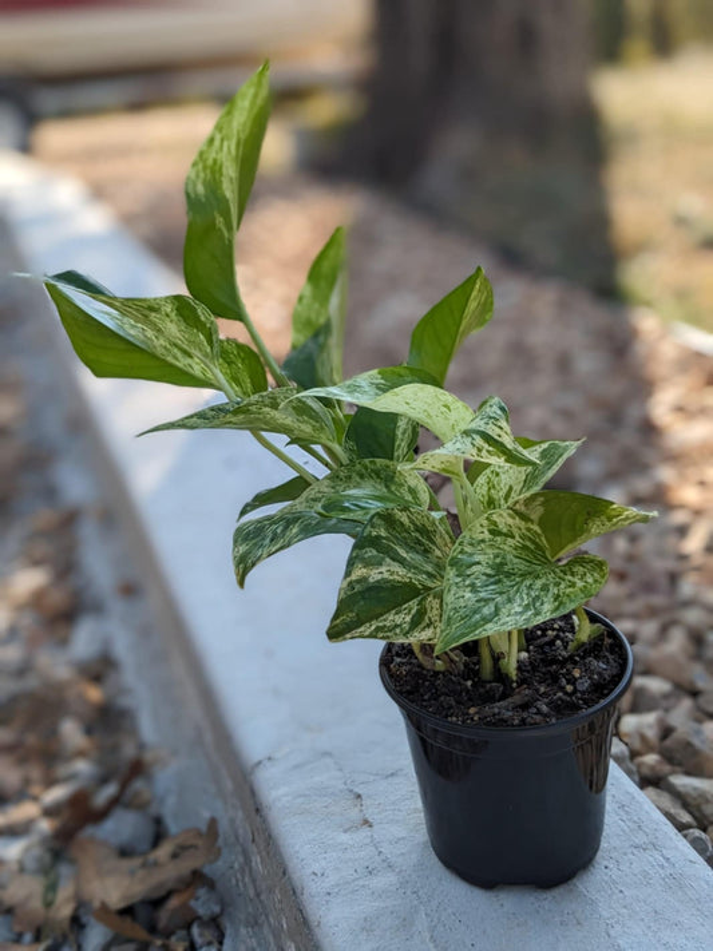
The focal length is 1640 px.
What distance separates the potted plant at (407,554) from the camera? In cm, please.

62 cm.

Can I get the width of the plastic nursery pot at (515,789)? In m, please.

0.11 m.

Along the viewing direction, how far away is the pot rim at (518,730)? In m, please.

0.61 m.

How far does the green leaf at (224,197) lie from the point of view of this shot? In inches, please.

26 in.

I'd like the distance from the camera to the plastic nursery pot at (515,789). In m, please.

0.64 m.

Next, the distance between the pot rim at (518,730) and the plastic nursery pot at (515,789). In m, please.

0.04 m.

